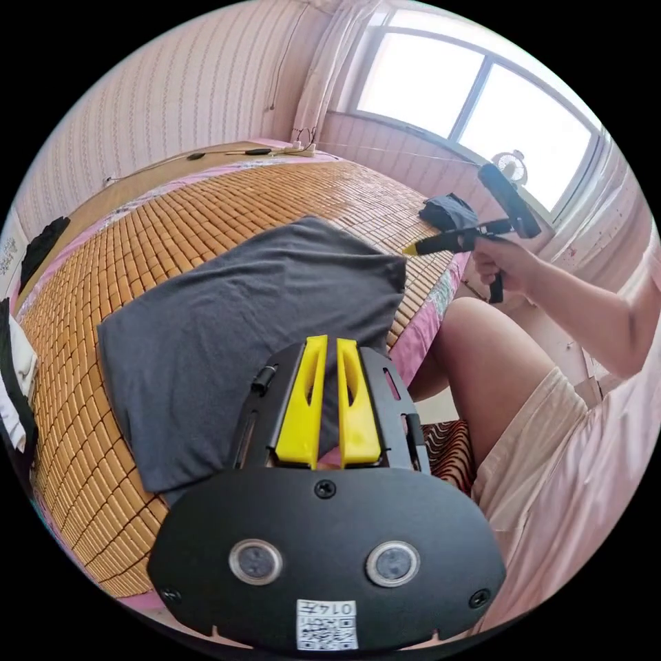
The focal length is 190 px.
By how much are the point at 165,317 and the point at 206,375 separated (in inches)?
5.15

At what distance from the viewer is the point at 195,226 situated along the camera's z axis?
0.37 metres

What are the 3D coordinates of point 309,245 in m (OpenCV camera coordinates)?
(-0.052, -0.194, 0.387)

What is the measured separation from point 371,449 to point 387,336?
266 mm

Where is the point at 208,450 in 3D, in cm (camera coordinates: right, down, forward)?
(-14.2, 13.1, 17.1)

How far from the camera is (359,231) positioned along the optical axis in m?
0.48

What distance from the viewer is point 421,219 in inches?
26.22

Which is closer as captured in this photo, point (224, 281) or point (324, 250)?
point (224, 281)

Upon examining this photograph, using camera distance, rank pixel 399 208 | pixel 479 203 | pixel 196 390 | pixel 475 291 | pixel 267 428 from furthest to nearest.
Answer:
pixel 475 291, pixel 479 203, pixel 399 208, pixel 196 390, pixel 267 428

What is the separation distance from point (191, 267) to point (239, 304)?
15.4 cm

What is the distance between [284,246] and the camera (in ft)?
1.22

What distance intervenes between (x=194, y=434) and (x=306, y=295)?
0.846ft

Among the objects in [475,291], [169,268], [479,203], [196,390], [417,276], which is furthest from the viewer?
[475,291]

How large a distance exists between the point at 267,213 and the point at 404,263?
1.256 feet

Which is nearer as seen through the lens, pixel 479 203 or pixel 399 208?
pixel 399 208

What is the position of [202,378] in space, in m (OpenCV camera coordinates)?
(-0.168, 0.054, 0.210)

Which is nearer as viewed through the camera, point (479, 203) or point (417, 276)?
point (417, 276)

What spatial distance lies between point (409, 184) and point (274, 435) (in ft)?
6.91

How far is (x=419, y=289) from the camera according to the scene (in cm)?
40.4

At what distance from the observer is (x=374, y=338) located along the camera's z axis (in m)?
0.30

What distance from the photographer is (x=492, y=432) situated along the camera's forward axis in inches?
8.83

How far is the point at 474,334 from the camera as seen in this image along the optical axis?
1.121 feet

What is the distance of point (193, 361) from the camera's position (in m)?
0.22
